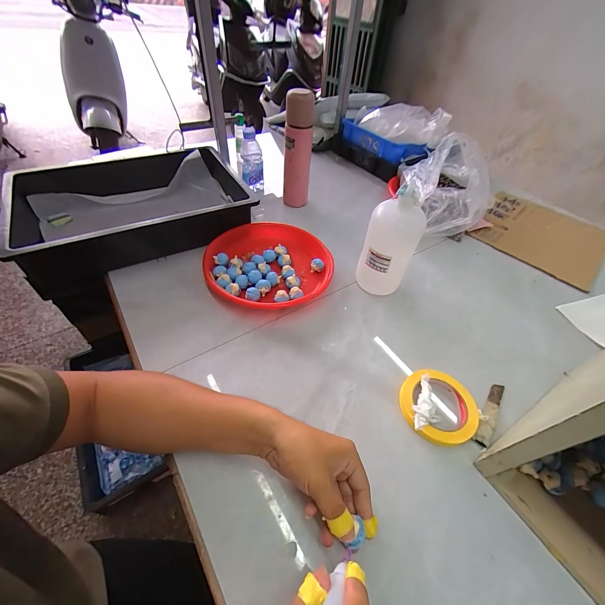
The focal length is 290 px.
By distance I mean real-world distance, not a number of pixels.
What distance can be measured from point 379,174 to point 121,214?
0.757 meters

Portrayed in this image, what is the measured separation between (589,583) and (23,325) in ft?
6.003

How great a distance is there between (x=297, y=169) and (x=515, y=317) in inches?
22.58

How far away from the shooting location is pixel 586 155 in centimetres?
146.7

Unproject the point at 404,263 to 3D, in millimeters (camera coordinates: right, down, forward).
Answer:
(183, -70, 518)

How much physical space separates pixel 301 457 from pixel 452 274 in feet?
1.721

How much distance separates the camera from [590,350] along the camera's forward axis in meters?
0.515

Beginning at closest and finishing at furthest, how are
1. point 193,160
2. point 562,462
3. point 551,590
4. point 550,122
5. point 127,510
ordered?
1. point 551,590
2. point 562,462
3. point 193,160
4. point 127,510
5. point 550,122

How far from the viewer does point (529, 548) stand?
1.081 feet

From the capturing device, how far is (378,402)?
0.431 m

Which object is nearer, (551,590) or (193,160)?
(551,590)

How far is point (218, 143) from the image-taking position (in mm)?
840

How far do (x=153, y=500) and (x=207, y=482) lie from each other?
0.768 m

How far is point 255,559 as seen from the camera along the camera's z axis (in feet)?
1.025

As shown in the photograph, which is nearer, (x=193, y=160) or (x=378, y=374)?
(x=378, y=374)

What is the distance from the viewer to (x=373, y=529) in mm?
309

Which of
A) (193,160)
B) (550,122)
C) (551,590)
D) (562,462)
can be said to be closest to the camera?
(551,590)

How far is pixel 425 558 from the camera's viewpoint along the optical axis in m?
0.318

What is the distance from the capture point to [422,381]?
0.440 meters

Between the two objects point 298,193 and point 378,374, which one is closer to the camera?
point 378,374

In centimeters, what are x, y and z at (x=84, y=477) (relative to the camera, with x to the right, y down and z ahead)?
(-67.0, 53.8, 88.5)

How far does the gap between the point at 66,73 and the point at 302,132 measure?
6.760 feet

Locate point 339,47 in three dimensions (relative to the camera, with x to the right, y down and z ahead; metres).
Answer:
(0.274, -1.904, 2.155)
